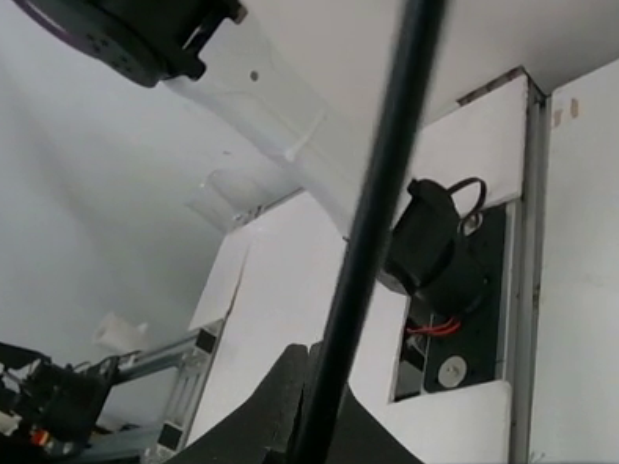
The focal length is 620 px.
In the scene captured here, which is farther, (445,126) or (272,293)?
(272,293)

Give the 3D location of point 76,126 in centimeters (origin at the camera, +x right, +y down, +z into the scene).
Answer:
(-39.0, -17.5, 106.5)

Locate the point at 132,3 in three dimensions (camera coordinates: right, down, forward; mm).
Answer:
(-102, -131, 371)

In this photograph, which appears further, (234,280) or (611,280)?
(234,280)

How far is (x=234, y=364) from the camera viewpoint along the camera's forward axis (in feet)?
2.773

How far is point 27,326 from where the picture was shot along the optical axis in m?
1.658

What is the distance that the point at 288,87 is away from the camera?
17.09 inches

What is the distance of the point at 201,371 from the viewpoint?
905mm

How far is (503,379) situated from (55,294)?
1.277 meters

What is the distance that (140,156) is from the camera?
1.084 meters

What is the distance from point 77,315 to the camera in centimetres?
156.8

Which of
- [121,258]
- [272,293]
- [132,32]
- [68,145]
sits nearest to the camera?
[132,32]

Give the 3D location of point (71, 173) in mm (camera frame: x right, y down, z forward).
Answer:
(-438, -106, 1168)

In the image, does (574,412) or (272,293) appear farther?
(272,293)

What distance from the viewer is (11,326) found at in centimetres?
167.7

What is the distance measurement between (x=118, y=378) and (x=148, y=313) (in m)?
0.427

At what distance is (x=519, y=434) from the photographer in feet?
1.495

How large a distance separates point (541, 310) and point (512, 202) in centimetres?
14.0

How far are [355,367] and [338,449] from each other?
576 mm

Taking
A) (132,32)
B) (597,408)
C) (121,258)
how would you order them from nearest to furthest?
(132,32), (597,408), (121,258)

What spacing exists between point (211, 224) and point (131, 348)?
27.0 centimetres

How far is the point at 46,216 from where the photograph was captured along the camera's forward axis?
1.285m

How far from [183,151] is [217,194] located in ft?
0.328
